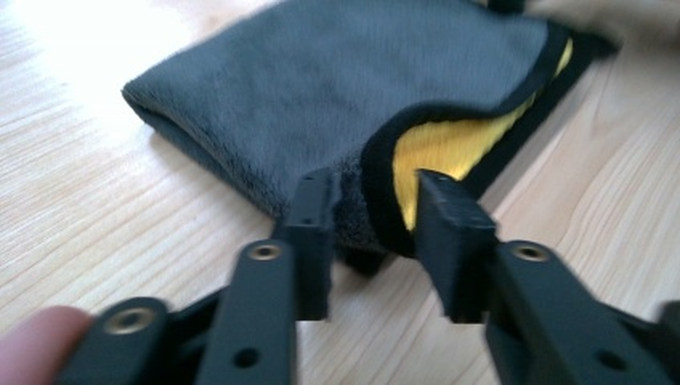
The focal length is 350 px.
**What's the depth to the spot at pixel x=268, y=158?**
0.136 m

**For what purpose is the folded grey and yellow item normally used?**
It is normally used for wiping, drying or cleaning surfaces.

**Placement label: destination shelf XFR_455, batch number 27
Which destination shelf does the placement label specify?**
XFR_455

**I want to know how far the folded cloth at x=321, y=82 is from the camera.**
0.164 m

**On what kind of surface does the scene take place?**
The scene takes place on a light surface with a wood-grain pattern.

**Ranking the spot at pixel x=58, y=69 and the spot at pixel x=355, y=119 by distance from the camera, which comes out farther?**
The spot at pixel x=58, y=69

**Estimate the distance between the camera and the spot at pixel x=201, y=249.**
0.134 m

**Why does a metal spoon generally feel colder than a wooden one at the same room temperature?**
Metal conducts heat away from the hand more quickly than wood does.

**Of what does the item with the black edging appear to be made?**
Soft, plush fabric

